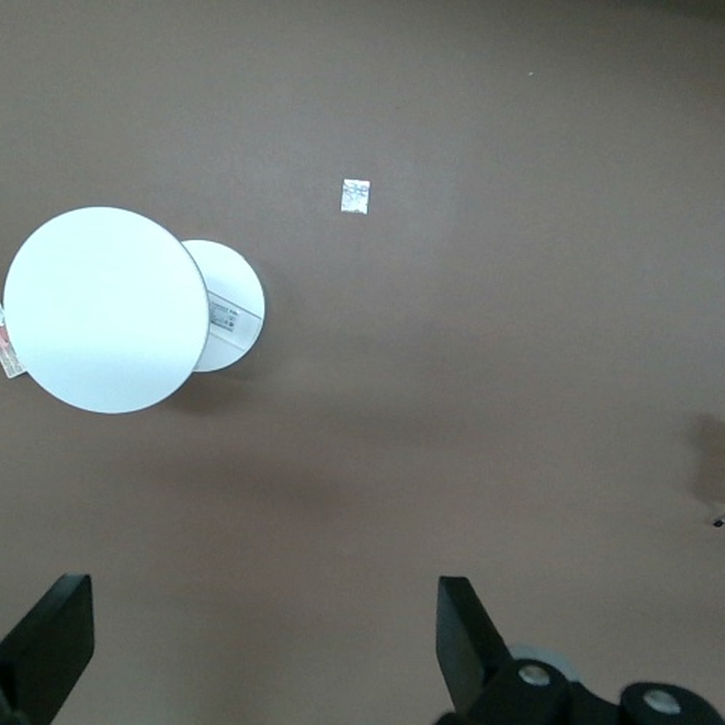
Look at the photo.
Is the small white tag at pixel (355,194) higher or lower than the gripper's aim point in the wrist camera, and by what distance, in inches?
=> Up 7.5 inches
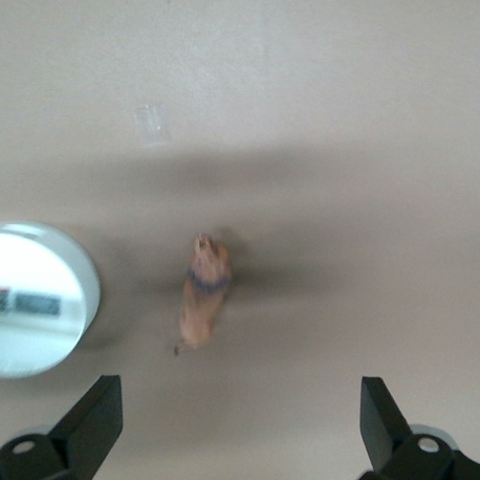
Is the lion statue higher or lower than the gripper's aim point in the wrist camera, and by what distance, in inches?
=> Up 0.4 inches
